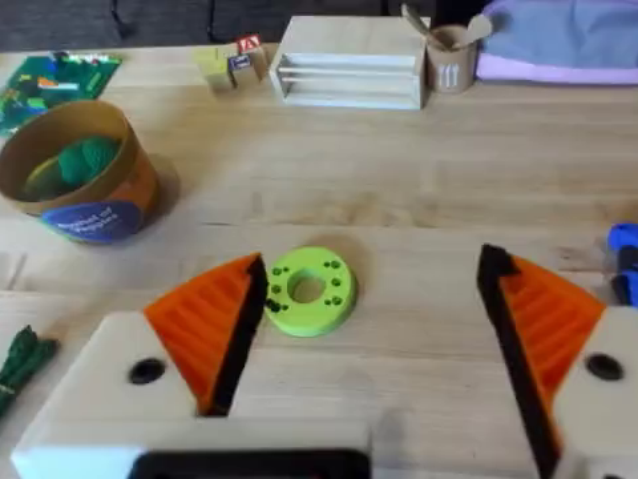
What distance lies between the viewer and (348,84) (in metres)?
0.602

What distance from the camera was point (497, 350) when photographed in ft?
1.361

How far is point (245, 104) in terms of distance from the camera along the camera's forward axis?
25.51 inches

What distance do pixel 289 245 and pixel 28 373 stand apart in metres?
0.270

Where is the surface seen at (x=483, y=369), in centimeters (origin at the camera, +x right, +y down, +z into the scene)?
(14.1, 11.2, 41.0)

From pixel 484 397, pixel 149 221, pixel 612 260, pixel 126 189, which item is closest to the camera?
pixel 484 397

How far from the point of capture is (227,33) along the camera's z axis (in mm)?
2296

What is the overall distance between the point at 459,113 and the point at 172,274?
1.229 feet

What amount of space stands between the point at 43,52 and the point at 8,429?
588 mm

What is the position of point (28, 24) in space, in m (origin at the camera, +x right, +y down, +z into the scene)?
(-1.411, -1.051, 2.492)

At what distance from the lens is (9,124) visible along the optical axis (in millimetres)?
697

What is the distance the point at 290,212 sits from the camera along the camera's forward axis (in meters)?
0.539

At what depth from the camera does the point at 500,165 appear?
0.520m

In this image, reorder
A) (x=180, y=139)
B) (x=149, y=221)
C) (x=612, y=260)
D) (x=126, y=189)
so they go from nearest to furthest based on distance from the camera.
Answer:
(x=612, y=260), (x=126, y=189), (x=149, y=221), (x=180, y=139)

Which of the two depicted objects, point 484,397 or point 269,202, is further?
point 269,202

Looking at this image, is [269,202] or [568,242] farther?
[269,202]

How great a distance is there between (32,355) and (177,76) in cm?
41.4

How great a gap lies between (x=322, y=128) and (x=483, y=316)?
30.2 centimetres

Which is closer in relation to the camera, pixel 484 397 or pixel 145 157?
pixel 484 397

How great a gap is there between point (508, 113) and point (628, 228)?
203 millimetres

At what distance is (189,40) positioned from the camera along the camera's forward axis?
2.251 m

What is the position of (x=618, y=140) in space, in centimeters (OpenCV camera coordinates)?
(32.9, -10.9, 50.6)

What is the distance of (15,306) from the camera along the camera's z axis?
54.0cm
